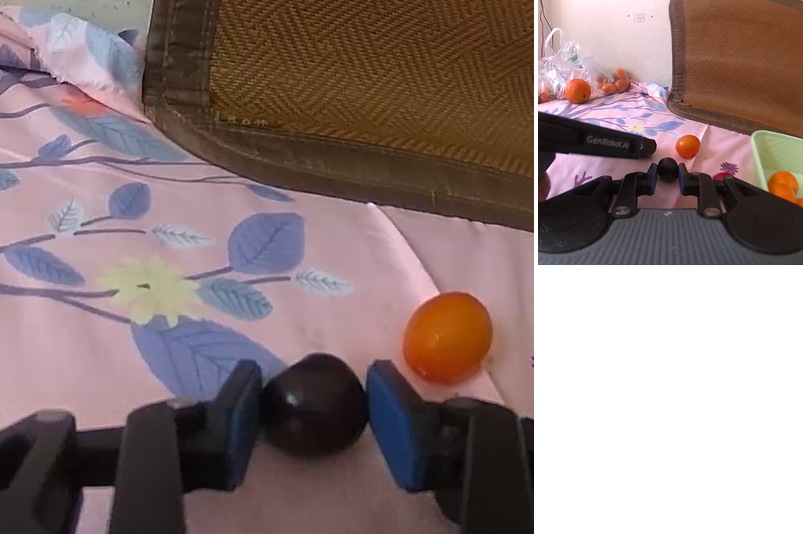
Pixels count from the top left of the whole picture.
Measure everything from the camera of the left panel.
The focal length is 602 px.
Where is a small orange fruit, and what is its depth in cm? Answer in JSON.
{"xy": [446, 335], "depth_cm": 18.8}
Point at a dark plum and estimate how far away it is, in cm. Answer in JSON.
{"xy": [314, 406], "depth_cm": 14.6}
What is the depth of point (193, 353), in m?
0.17
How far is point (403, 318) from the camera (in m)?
0.22
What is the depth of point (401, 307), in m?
0.23
